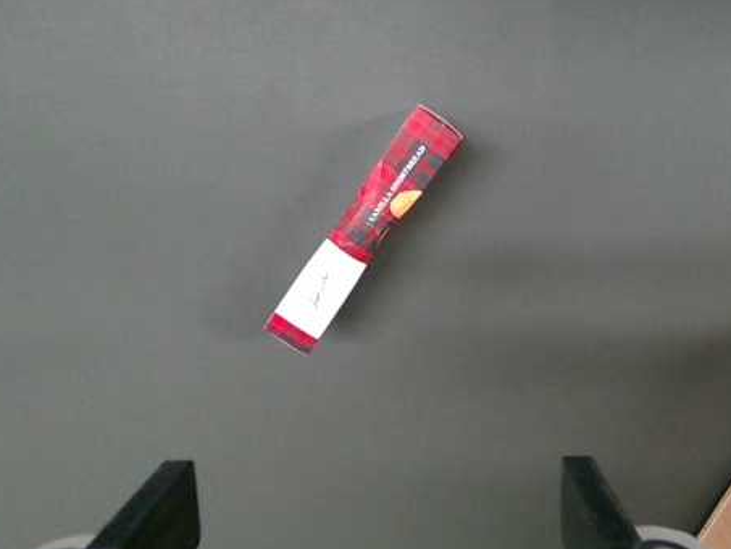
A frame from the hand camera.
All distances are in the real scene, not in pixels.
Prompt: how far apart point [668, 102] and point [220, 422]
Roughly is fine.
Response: Estimated: 20 in.

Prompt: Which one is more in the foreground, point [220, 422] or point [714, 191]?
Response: Point [714, 191] sits closer.

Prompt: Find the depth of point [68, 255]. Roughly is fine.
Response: Point [68, 255] sits about 23 in away.

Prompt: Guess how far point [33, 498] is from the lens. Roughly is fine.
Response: Point [33, 498] sits about 26 in away.

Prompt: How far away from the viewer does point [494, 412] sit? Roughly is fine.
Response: 23 in from the camera.

